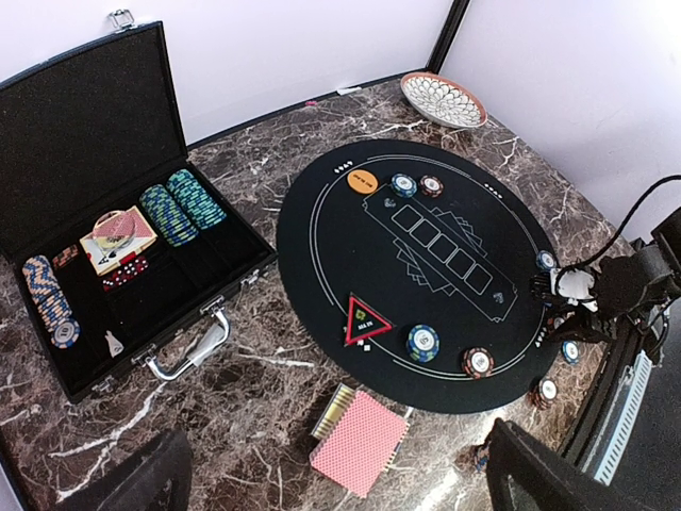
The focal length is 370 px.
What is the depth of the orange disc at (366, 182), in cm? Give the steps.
Real size ≈ 4.7 cm
Endpoints: (348, 177), (377, 186)
Size in pixels = √((377 − 348)² + (186 − 177)²) = 30 px
Distance = focal length × real size ÷ size in pixels = 370 × 4.7 ÷ 30 = 58.0 cm
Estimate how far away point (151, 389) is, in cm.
34.7
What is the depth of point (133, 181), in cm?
44.2
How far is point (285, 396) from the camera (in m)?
0.376
